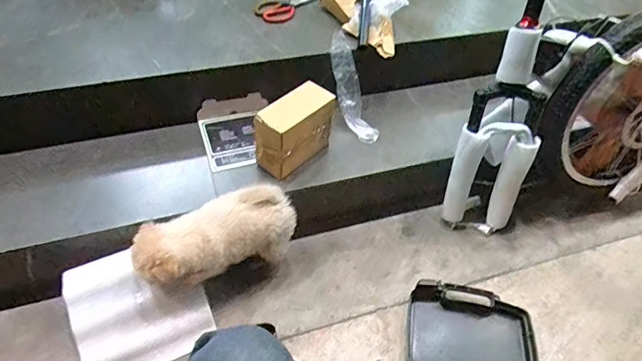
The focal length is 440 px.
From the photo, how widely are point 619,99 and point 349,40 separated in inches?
25.03

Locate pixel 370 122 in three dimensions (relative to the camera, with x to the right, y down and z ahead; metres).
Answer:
(0.126, -0.148, 1.124)

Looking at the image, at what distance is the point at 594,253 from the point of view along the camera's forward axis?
1.085 meters

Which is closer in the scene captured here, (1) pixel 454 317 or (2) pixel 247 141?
(1) pixel 454 317

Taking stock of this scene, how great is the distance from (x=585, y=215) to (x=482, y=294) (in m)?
0.426

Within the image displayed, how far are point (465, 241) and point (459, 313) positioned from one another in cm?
19.7

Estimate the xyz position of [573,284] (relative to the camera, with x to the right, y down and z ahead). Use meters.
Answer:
(0.593, 0.245, 1.034)

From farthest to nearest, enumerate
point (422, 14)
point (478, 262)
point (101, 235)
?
point (422, 14), point (478, 262), point (101, 235)

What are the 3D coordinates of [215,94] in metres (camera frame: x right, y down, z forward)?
(-0.262, -0.213, 1.090)

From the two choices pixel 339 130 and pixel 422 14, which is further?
pixel 422 14

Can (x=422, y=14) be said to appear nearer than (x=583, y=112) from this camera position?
No

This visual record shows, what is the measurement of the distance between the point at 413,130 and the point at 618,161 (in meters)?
0.502

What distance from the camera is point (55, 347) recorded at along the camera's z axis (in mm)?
888

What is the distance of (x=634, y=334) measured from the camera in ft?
3.171

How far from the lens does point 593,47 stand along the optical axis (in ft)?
2.932

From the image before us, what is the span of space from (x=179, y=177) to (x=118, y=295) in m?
0.280

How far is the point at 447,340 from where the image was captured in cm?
94.2

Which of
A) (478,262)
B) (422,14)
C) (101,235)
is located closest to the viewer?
(101,235)

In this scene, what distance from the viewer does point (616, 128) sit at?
103.4 centimetres

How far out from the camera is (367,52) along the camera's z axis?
44.10 inches

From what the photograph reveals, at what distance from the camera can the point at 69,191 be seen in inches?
39.56

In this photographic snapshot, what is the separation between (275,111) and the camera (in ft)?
3.029

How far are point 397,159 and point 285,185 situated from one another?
11.90 inches
